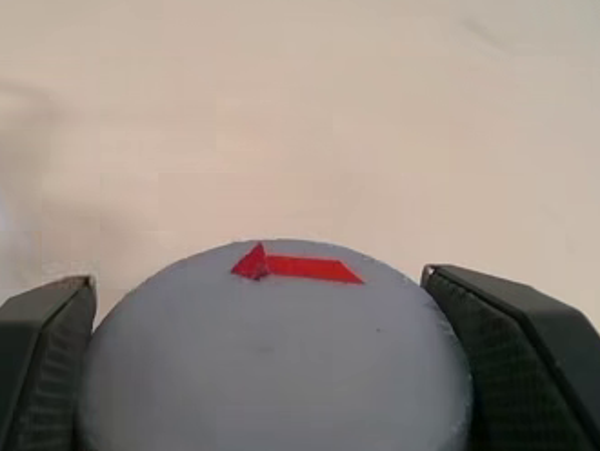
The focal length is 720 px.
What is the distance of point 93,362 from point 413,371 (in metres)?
0.038

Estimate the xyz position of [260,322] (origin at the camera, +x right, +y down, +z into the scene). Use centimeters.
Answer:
(-0.5, 1.2, 8.6)

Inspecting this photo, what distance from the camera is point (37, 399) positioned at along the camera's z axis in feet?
0.218

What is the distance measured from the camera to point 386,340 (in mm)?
86

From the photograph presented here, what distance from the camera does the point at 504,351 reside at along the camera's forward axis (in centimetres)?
7.9

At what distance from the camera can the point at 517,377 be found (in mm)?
76

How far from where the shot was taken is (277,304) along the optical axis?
0.089 m

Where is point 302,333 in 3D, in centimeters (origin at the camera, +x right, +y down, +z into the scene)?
(0.0, 1.3, 8.5)

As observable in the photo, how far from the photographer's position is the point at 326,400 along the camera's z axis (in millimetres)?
77

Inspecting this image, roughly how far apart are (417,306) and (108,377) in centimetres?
3.9

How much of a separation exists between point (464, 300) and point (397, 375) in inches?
0.58

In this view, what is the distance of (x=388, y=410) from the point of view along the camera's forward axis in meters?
0.077

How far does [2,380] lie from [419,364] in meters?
0.046

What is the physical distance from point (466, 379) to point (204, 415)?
31mm

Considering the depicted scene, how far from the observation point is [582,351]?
73 millimetres

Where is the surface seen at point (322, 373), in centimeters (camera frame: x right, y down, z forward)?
(0.2, 1.6, 8.0)

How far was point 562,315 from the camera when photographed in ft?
0.259
